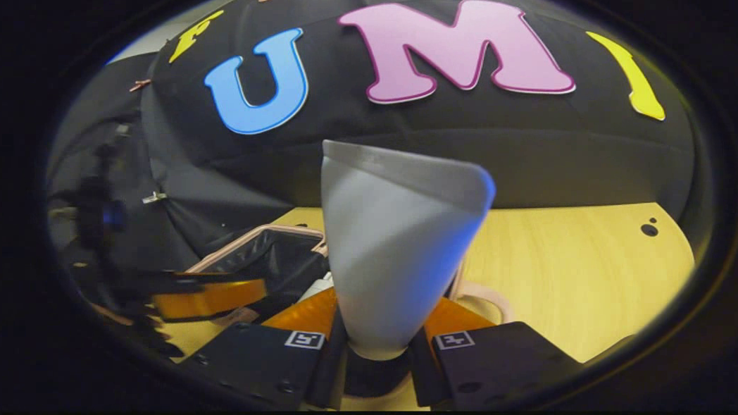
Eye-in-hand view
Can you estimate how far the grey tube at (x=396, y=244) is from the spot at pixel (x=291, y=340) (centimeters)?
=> 6.0 cm
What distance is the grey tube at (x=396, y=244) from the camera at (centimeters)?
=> 5.4 cm
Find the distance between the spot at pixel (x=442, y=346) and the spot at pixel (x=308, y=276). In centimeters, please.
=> 29.8 cm
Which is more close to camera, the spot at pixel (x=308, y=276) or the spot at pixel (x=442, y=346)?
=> the spot at pixel (x=442, y=346)
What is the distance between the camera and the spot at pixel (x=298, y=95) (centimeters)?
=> 39.0 cm
